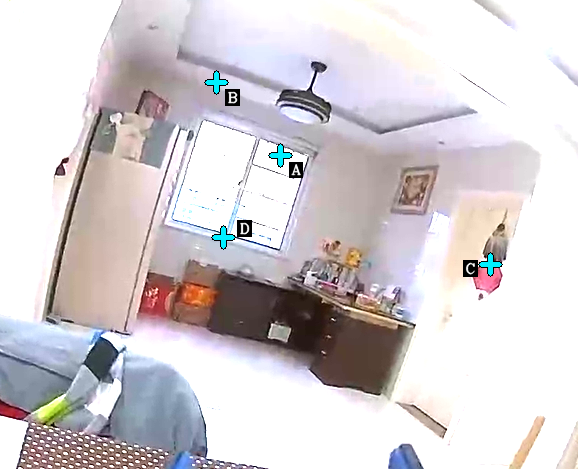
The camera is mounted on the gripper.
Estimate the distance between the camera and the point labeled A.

Looks like 4.91 metres.

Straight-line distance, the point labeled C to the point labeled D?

roughly 2.65 metres

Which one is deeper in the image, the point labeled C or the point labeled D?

The point labeled D is further.

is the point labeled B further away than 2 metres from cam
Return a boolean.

true

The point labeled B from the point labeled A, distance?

They're about 1.06 metres apart.

